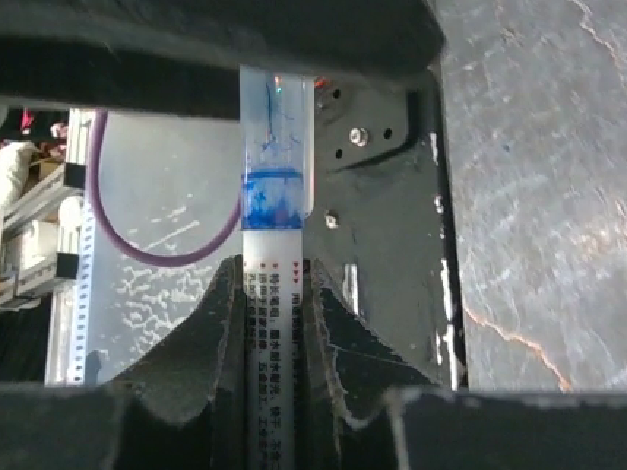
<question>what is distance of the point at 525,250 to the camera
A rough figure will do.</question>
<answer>12 inches</answer>
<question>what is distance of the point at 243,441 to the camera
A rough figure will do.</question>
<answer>4 inches</answer>
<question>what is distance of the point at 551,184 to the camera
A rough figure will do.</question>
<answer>11 inches</answer>
